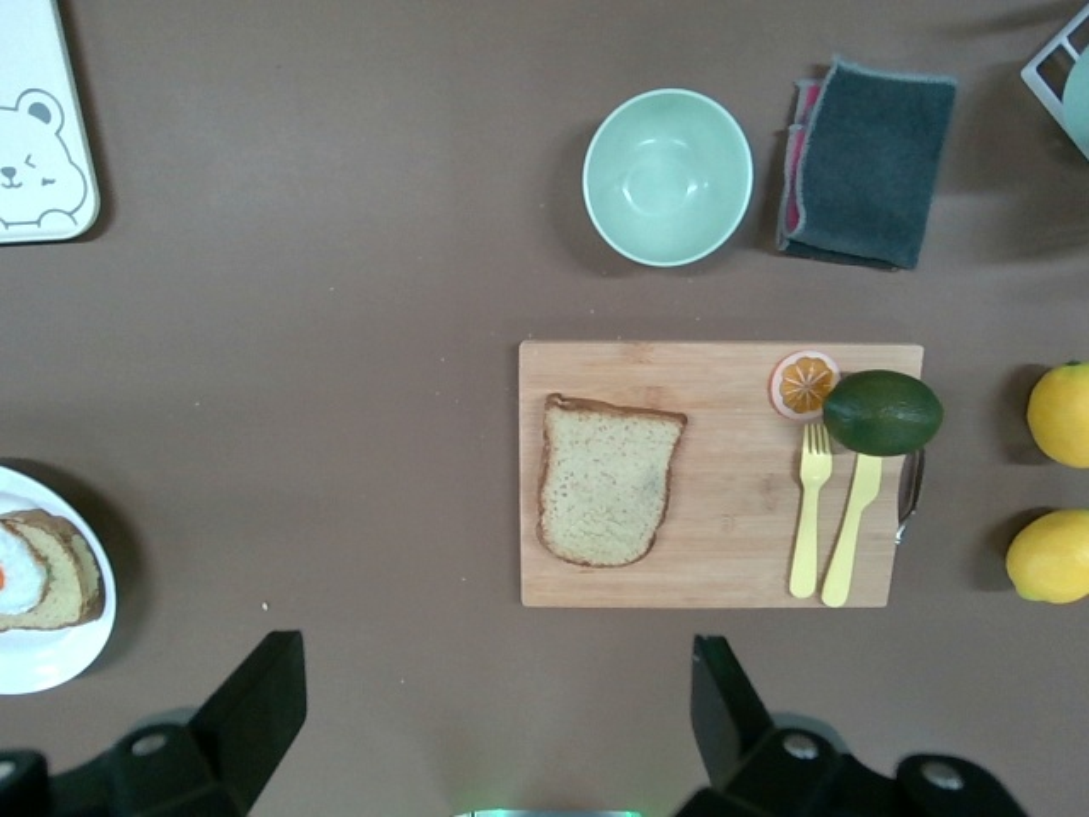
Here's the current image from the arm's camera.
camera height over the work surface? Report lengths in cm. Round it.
54

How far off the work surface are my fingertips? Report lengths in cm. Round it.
40

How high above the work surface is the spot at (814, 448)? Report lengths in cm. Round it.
2

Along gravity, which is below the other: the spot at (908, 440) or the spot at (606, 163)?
spot at (606, 163)

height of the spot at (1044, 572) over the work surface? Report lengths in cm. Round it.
5

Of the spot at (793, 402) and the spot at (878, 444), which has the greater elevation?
spot at (878, 444)

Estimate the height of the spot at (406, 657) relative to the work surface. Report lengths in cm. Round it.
0

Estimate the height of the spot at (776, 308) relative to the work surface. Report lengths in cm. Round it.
0

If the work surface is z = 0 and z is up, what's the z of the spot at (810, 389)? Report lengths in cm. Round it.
2

